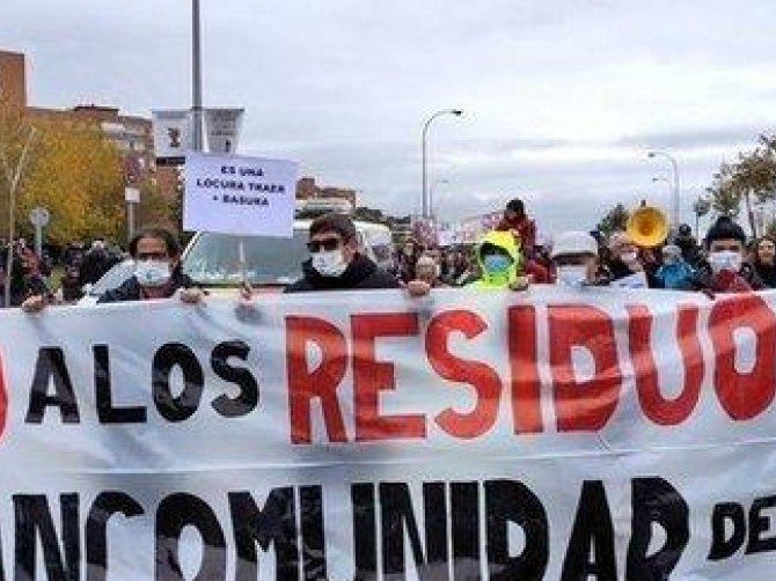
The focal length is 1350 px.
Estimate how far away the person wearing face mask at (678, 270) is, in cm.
860.9
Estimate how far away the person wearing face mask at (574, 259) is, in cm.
627.0
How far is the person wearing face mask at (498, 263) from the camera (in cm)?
642.2
